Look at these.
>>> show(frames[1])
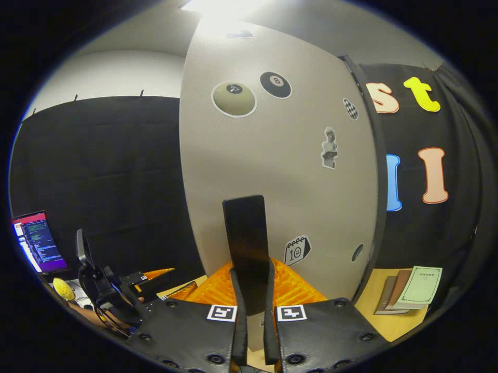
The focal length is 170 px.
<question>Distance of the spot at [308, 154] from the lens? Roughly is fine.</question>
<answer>around 19 centimetres</answer>
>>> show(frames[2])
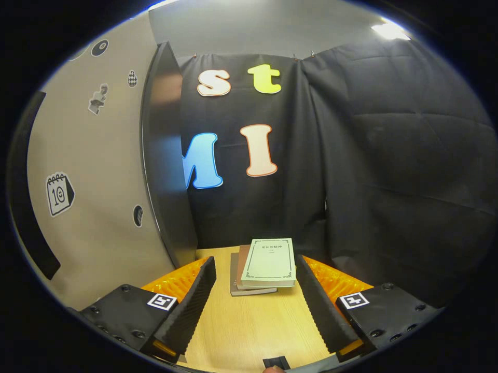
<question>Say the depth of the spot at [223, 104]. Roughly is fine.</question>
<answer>around 81 centimetres</answer>
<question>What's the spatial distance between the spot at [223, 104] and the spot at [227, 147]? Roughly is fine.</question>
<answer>around 29 centimetres</answer>
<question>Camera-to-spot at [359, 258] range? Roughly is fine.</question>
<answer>around 71 centimetres</answer>
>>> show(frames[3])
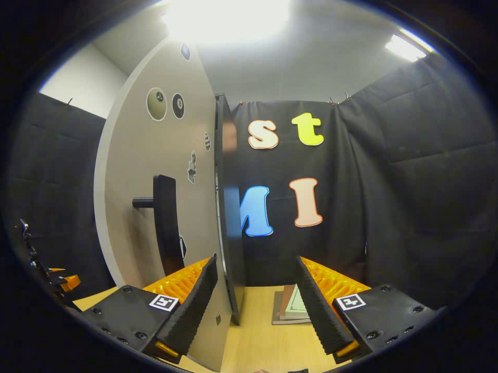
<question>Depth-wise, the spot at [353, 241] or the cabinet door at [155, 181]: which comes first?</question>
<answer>the cabinet door at [155, 181]</answer>
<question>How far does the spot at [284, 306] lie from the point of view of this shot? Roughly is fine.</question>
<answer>around 53 centimetres</answer>
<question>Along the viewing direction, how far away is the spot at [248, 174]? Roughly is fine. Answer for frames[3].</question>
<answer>around 97 centimetres</answer>
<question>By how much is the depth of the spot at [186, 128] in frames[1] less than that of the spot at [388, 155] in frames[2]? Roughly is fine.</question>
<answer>40 centimetres</answer>
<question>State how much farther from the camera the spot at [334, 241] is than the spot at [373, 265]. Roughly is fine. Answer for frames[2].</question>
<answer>around 24 centimetres</answer>
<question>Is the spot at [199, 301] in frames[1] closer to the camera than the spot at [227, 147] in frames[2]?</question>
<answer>yes</answer>
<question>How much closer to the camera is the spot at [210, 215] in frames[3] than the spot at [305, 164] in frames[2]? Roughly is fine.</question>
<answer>49 centimetres</answer>
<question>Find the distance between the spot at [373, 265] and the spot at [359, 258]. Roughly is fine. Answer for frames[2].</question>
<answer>around 11 centimetres</answer>
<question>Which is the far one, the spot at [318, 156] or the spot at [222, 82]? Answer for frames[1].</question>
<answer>the spot at [318, 156]</answer>
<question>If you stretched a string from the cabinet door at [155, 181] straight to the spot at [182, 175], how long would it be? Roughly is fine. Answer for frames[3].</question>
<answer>around 13 centimetres</answer>
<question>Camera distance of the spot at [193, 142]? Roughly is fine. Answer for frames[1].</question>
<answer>around 13 centimetres</answer>
